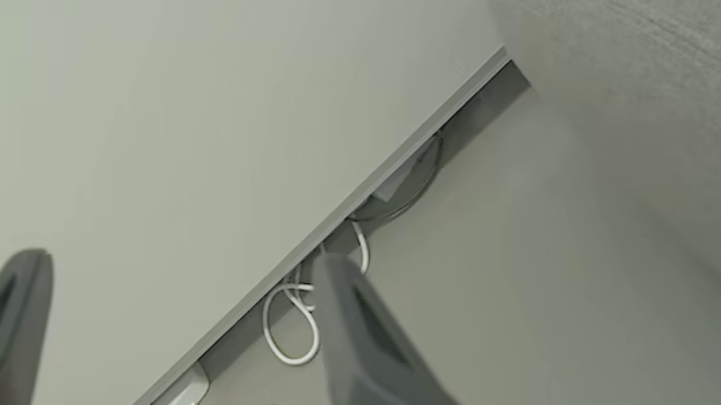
What's the range from the camera to the surface at column 693, row 176? I need it in mm. Format: JSON Answer: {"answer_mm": 305}
Measured from the camera, is the surface at column 68, row 202 farther than the surface at column 11, row 342? Format: JSON Answer: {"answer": true}
what depth is the surface at column 187, row 104 at
I need it in mm. Format: JSON Answer: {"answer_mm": 724}
